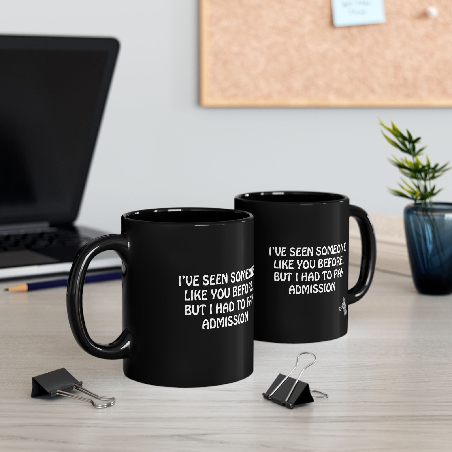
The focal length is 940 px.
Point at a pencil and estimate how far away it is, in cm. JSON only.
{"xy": [61, 282], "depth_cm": 82.1}
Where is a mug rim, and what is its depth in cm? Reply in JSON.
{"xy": [191, 209], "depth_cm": 61.8}
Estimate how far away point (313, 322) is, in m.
0.645
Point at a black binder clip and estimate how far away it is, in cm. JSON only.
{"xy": [64, 385], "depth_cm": 55.4}
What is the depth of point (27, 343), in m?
0.656
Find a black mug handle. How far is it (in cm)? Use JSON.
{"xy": [78, 293], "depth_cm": 54.6}
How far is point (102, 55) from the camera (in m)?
1.041
